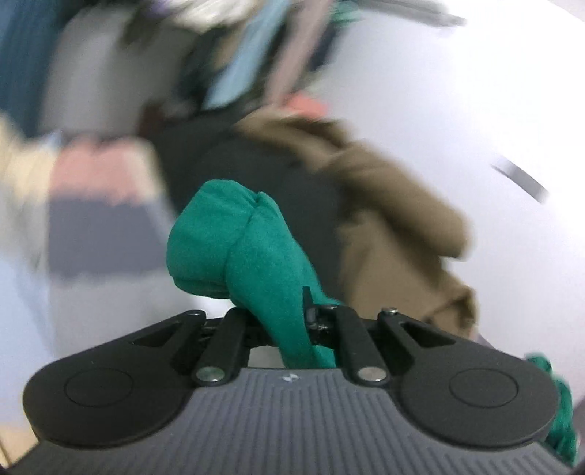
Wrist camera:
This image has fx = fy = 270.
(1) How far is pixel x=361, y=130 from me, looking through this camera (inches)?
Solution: 62.2 inches or so.
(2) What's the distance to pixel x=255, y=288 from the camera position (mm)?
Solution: Its depth is about 94 millimeters.
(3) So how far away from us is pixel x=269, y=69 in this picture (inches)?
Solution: About 45.5 inches.
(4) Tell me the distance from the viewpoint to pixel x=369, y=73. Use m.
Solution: Maybe 1.488 meters.
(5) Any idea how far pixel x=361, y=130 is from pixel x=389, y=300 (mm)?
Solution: Best guess: 1478 millimeters.
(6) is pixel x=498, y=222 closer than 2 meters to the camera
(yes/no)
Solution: yes
